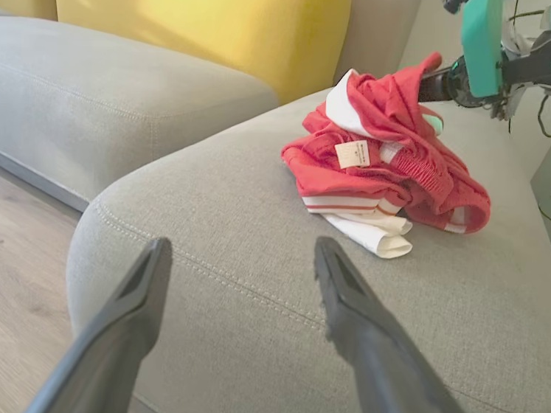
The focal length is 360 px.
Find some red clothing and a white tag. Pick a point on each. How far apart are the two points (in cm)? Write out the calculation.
Red clothing: pixel (413, 180), depth: about 34.2 cm
White tag: pixel (351, 150), depth: about 33.9 cm
Offset in the image plane: about 6.6 cm
Depth offset = 34.2 - 33.9 = 0.3 cm
Total distance = sqrt(offset in the image plane^2 + depth offset^2) = sqrt(6.6^2 + 0.3^2) = 6.6 cm
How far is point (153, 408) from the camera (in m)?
0.415
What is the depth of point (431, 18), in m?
1.249
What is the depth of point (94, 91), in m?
0.706
